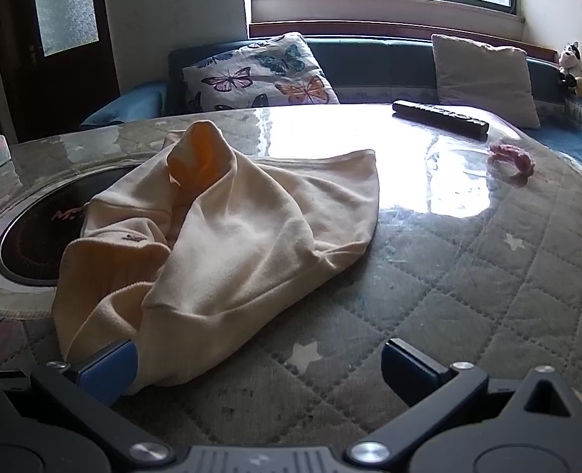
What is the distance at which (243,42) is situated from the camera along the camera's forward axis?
1.726 m

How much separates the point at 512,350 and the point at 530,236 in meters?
0.140

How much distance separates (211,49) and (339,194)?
1.707m

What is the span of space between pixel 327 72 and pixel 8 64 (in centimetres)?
204.6

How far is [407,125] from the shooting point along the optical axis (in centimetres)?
53.4

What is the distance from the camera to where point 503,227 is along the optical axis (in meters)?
0.291

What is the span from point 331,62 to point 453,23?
128.6 cm

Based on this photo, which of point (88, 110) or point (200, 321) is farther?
point (88, 110)

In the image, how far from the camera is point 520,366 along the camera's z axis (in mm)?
174

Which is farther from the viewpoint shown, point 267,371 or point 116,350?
point 267,371

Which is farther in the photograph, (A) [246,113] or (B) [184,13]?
(B) [184,13]

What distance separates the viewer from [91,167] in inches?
18.03

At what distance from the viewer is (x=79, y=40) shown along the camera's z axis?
198.3 cm

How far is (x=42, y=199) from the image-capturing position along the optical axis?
385 millimetres

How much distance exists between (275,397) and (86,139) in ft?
1.908

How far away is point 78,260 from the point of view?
0.193 meters

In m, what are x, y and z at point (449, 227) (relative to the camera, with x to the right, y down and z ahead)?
(0.132, -0.008, 0.293)

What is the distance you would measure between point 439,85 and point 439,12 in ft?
3.231

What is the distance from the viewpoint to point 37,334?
20.2 centimetres

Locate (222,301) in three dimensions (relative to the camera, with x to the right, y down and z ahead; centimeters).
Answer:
(-3.5, 3.4, 19.1)

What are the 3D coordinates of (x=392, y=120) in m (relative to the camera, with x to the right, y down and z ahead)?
(0.159, -0.179, 0.551)

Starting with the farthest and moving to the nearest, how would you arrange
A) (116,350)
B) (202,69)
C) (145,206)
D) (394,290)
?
(202,69)
(145,206)
(394,290)
(116,350)

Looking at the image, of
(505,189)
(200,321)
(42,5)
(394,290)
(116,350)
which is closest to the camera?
(116,350)
